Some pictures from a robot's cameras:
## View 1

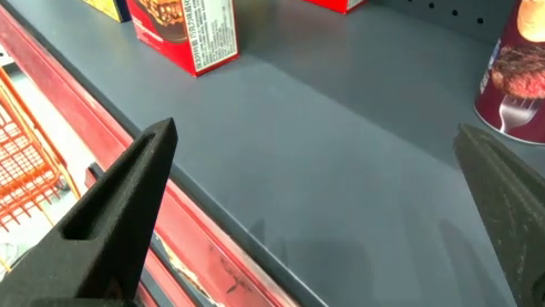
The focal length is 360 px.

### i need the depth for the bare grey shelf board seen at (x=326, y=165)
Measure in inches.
It's roughly 9.2 in from the lens.

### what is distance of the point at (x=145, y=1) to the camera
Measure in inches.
Roughly 12.6 in.

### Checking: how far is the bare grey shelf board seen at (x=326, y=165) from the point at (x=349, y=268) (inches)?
It comes to 2.8 in.

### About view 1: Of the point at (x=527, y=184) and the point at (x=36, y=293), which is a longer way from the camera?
The point at (x=527, y=184) sits farther back.

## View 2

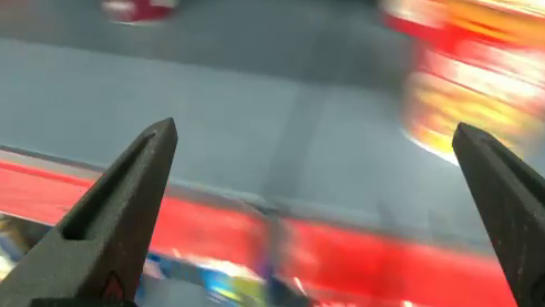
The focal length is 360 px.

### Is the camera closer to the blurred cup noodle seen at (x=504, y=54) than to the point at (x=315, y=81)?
Yes.

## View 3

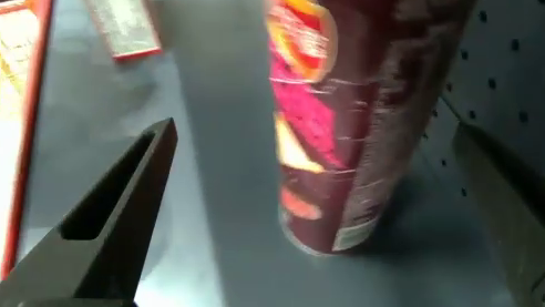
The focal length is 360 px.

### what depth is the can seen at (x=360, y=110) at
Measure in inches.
It's 4.6 in away.

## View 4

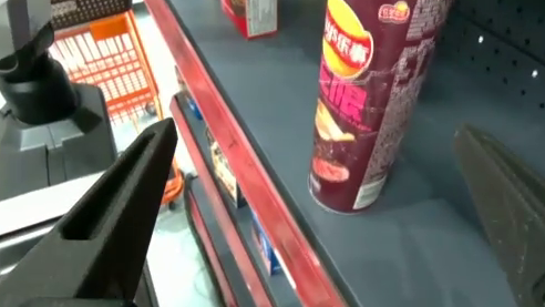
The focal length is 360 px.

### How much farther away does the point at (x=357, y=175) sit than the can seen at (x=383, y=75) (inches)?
2.8 in, approximately.

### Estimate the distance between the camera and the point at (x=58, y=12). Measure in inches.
I'd say 28.9 in.

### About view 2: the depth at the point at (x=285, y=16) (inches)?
That's 14.1 in.

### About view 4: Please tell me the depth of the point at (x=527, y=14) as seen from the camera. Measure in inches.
Somewhere near 15.3 in.

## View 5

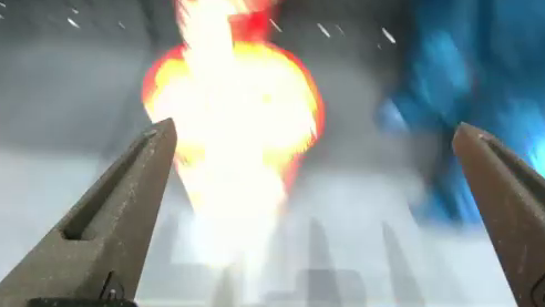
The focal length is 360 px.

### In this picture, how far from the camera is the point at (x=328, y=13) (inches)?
The point at (x=328, y=13) sits about 17.8 in away.

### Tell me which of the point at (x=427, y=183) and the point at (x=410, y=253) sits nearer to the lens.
The nearer one is the point at (x=410, y=253).

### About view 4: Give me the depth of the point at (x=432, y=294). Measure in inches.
That's 10.6 in.

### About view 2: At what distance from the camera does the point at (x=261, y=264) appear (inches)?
I'd say 8.3 in.

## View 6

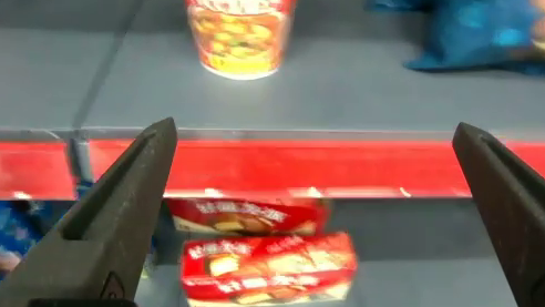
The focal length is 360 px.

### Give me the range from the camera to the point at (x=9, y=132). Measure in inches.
About 9.5 in.

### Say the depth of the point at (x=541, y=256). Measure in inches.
Roughly 3.0 in.

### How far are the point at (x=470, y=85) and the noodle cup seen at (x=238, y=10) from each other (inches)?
It comes to 7.8 in.

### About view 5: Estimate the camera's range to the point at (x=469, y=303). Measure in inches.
9.8 in.

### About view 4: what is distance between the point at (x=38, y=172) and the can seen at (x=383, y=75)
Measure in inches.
18.6 in

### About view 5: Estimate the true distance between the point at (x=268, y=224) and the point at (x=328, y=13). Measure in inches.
~11.7 in

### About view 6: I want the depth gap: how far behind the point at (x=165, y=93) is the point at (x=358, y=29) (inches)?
The point at (x=358, y=29) is farther by 3.0 in.

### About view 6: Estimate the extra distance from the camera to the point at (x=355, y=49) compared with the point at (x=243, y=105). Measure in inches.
by 2.3 in

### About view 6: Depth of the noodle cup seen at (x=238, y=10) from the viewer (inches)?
Around 9.3 in.

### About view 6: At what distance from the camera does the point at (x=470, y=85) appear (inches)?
The depth is 11.4 in.

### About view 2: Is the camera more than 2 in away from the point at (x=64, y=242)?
Yes.

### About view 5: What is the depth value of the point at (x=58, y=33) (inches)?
16.7 in from the camera.

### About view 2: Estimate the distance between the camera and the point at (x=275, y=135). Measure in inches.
Somewhere near 9.6 in.

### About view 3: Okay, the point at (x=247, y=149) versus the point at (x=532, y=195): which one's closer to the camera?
The point at (x=532, y=195), I think.

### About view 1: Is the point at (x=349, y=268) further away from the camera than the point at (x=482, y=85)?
No.

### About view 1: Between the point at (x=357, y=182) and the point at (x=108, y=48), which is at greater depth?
The point at (x=108, y=48) is the more distant one.

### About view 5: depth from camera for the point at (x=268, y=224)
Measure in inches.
Close to 11.1 in.

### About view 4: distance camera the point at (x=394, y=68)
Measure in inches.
Roughly 7.7 in.

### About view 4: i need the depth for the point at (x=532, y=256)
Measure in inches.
Its depth is about 3.2 in.

